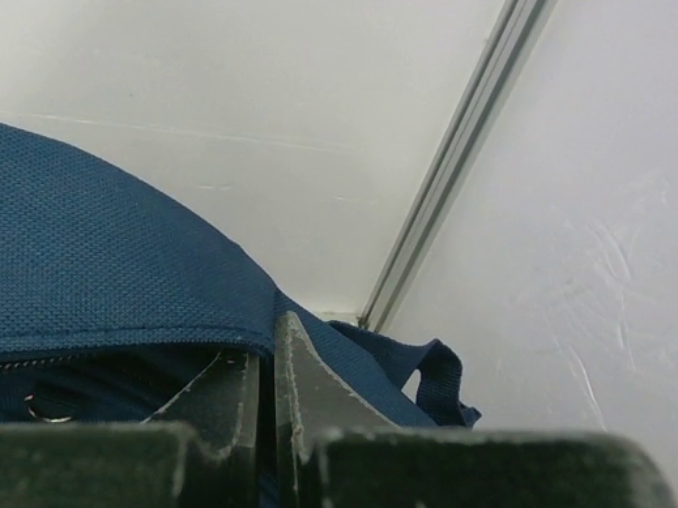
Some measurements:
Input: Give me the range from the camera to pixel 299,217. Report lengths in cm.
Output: Approx. 65.2 cm
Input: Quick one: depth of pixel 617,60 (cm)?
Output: Approx. 43.1 cm
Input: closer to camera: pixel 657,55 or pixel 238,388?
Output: Pixel 238,388
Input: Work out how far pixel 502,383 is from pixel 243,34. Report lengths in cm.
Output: Approx. 39.0 cm
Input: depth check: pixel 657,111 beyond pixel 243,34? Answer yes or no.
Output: No
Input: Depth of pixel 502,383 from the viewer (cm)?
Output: Approx. 52.6 cm
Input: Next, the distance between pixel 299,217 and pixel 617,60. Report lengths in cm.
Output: Approx. 34.4 cm
